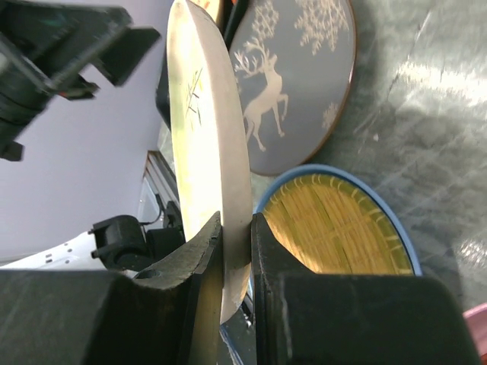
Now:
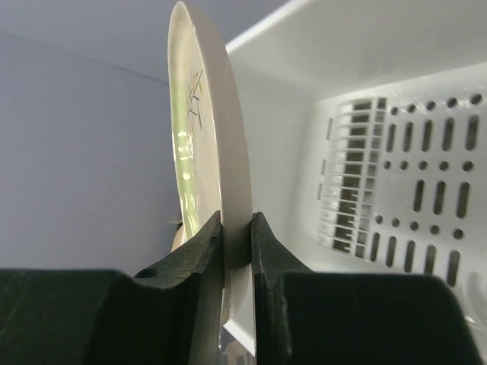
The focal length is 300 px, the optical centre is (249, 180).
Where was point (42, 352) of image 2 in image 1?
on the gripper
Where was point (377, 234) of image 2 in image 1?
out of view
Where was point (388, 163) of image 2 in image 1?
out of view
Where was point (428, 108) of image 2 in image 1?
out of view
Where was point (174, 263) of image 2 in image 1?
on the gripper
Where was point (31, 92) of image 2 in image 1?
out of view
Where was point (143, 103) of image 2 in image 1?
out of view
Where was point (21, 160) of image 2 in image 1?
out of view
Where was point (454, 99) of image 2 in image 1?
out of view
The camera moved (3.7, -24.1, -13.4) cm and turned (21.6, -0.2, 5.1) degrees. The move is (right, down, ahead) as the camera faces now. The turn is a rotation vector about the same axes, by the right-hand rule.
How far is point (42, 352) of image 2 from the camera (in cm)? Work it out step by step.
In image 1: it moves with the camera, so can't triangulate
Estimated depth ≈ 3.0 cm
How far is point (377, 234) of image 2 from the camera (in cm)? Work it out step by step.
In image 1: out of view, so can't triangulate
Estimated depth ≈ 30.8 cm
